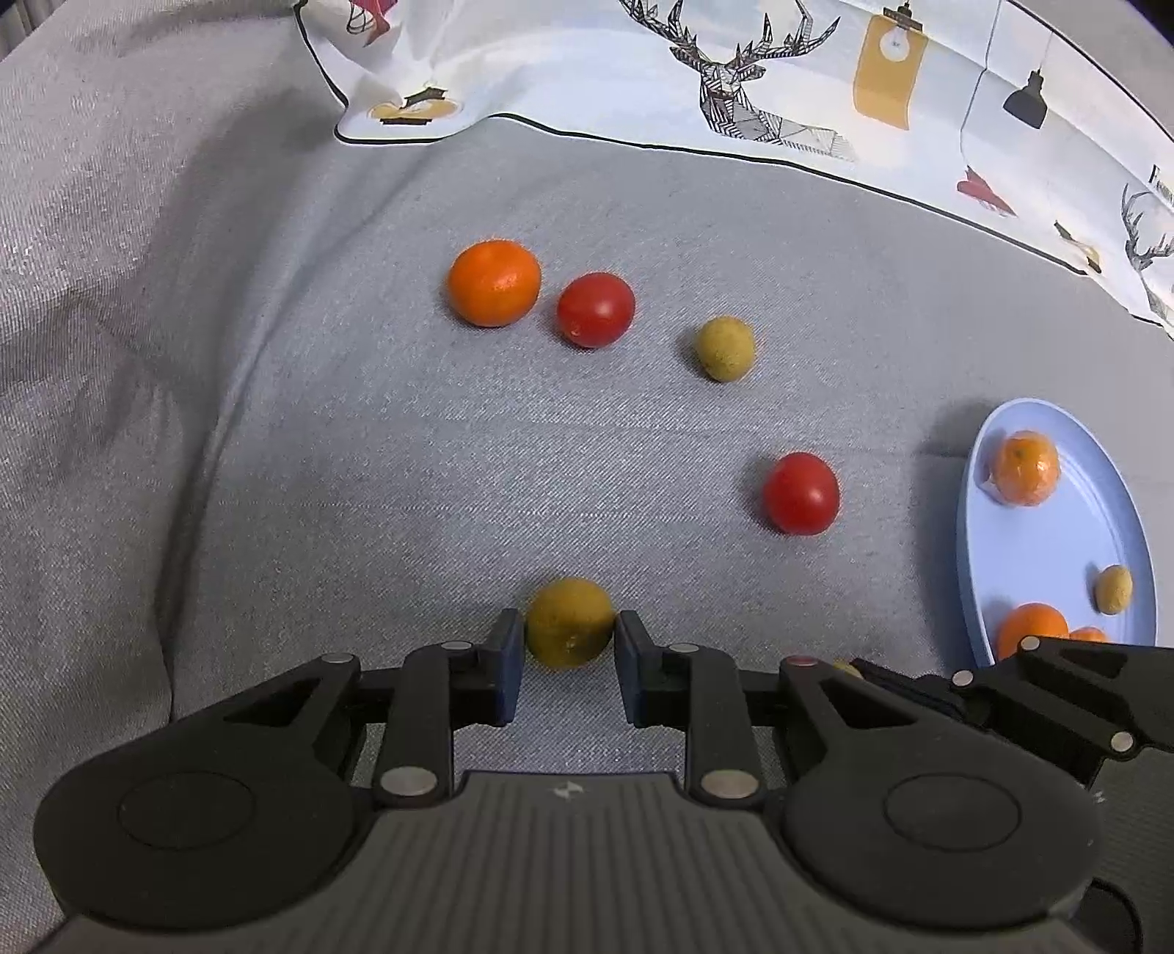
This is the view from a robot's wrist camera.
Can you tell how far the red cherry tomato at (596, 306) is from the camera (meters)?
The depth is 0.210 meters.
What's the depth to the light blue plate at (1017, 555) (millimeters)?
Maybe 210 millimeters.
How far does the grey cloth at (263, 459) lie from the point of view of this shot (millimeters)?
Maybe 196 millimeters.
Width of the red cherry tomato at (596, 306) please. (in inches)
Close to 1.2 inches.
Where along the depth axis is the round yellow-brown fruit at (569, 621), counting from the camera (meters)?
I'd estimate 0.158 meters.
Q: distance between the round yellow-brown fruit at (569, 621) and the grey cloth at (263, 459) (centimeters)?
I get 14.0 centimeters.
